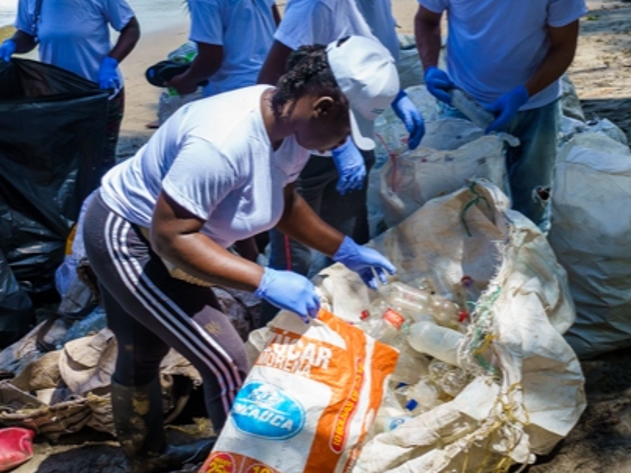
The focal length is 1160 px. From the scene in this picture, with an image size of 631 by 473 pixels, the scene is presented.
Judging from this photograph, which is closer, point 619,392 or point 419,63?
point 619,392

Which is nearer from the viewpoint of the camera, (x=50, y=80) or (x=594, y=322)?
(x=594, y=322)

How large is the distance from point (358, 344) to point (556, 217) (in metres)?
1.22

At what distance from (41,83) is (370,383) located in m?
2.51

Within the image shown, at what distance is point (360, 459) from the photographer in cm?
338

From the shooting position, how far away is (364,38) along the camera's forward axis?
10.6 ft

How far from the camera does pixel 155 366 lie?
366 cm

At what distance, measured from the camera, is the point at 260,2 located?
16.3 ft

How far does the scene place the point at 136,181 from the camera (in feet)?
10.8

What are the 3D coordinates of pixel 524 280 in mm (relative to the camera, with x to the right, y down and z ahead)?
(668, 140, 3688)

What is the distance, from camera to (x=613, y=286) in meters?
4.05

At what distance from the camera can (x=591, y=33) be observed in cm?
849

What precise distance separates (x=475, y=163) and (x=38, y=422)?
5.90 feet

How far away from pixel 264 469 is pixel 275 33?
2079 millimetres

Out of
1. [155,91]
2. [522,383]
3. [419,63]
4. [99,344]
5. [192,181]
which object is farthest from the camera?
[155,91]

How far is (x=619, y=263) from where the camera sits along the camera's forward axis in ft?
13.2

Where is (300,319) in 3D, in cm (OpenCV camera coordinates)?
(-4, 23, 322)

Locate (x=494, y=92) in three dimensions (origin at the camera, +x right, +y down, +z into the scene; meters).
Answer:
(0.69, -0.55, 4.44)

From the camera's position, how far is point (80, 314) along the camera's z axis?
4.68 meters

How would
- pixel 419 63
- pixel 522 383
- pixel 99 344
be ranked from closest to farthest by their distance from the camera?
pixel 522 383 < pixel 99 344 < pixel 419 63

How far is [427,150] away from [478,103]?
1.26ft

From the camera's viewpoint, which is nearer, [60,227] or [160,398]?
[160,398]

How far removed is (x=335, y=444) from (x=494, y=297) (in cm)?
78
